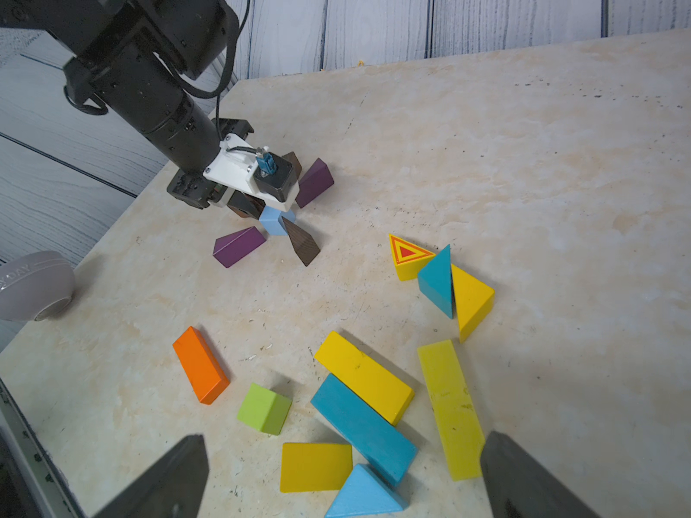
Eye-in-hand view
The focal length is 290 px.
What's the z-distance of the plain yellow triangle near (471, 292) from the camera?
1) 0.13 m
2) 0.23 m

2) 0.23 m

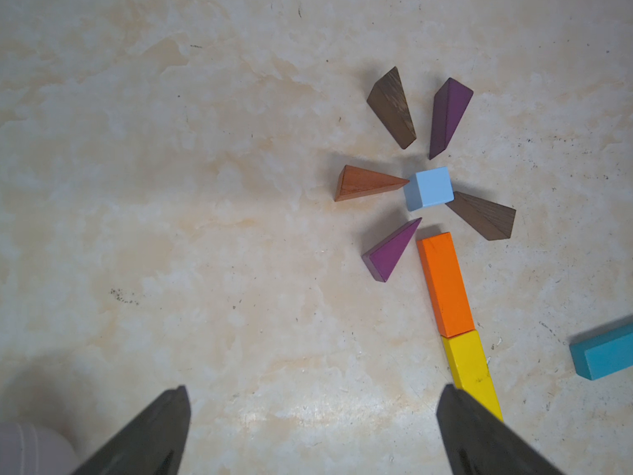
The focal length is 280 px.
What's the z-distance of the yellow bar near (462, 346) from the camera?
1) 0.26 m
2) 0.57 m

1) 0.26 m

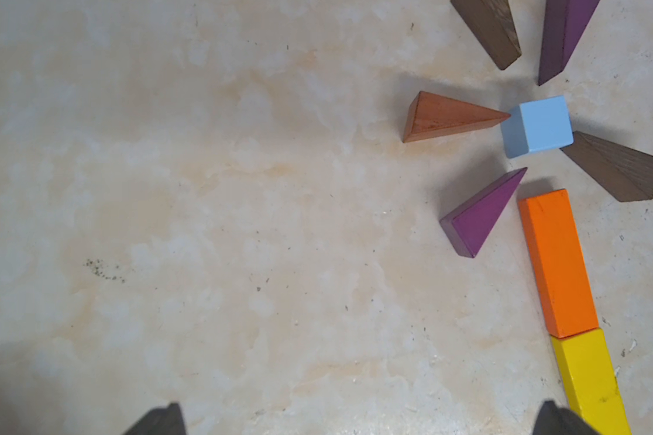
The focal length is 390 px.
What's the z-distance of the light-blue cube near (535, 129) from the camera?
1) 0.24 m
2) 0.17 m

1) 0.24 m

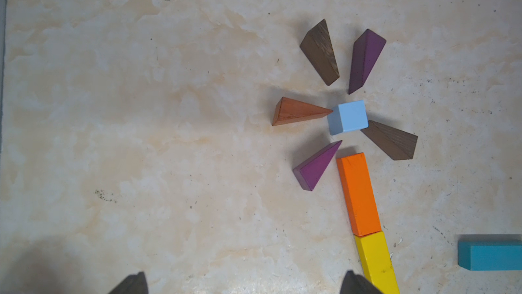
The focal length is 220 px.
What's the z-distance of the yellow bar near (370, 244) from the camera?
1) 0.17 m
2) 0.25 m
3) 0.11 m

2) 0.25 m

